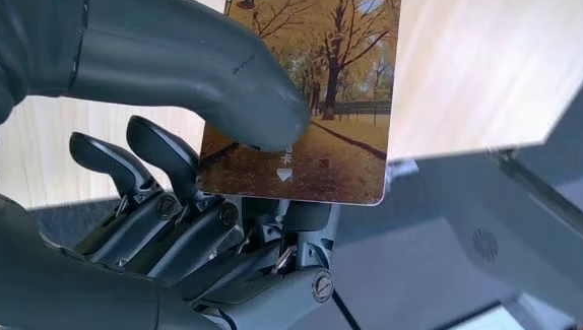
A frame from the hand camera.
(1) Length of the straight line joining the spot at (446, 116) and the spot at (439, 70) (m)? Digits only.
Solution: 0.053
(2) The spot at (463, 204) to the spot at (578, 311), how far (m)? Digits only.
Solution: 0.420
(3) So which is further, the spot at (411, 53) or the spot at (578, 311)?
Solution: spot at (578, 311)
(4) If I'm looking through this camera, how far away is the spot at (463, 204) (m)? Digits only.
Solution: 1.354
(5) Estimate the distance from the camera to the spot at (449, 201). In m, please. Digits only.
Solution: 1.415
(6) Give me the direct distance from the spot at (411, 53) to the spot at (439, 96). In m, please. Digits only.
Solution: 0.061
